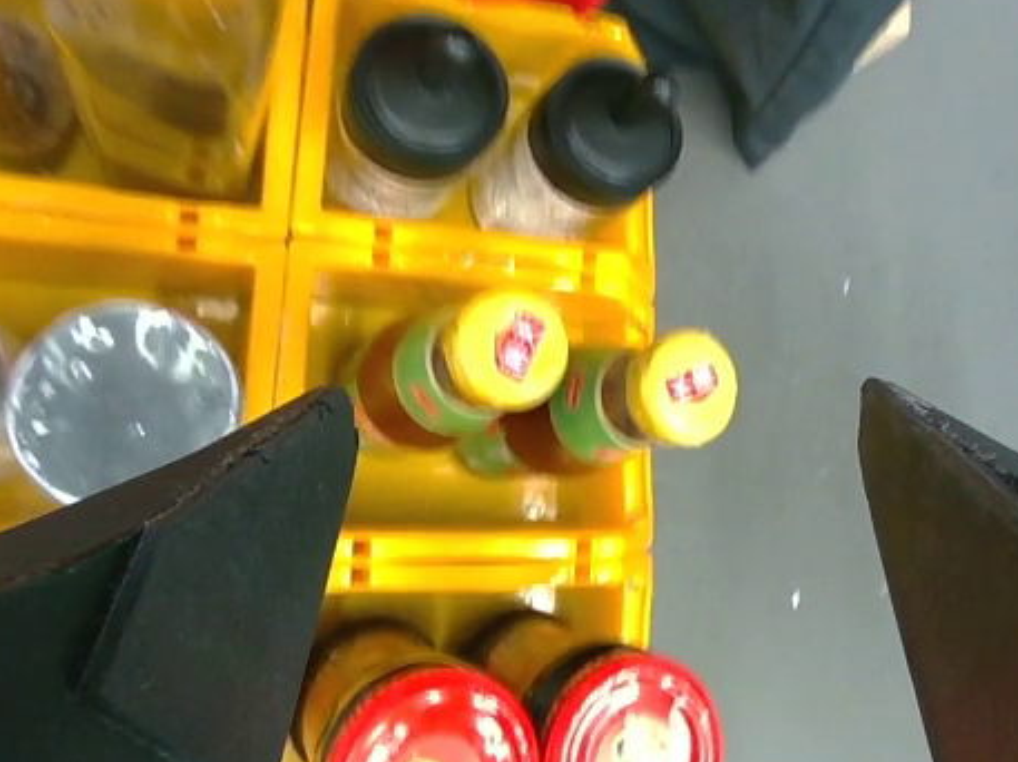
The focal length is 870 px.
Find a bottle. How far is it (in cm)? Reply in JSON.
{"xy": [618, 402], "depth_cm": 26.7}
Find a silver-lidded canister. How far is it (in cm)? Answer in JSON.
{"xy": [123, 388], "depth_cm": 23.1}
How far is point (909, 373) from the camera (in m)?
0.54
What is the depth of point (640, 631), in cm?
39.8
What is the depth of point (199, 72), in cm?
22.8
